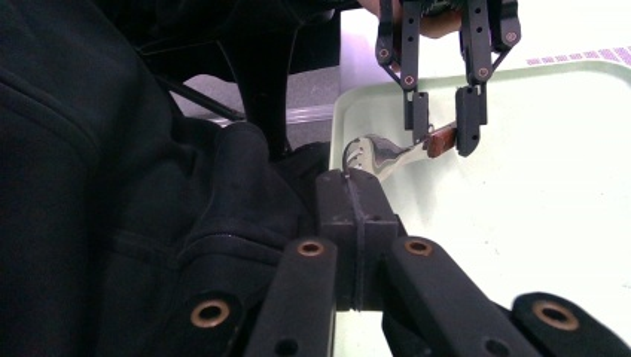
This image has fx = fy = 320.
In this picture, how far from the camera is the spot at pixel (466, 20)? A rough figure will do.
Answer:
Somewhere near 19 cm.
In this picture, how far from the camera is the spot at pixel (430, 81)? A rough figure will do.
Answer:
Somewhere near 33 cm.
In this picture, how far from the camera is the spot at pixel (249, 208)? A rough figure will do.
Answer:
Somewhere near 25 cm.
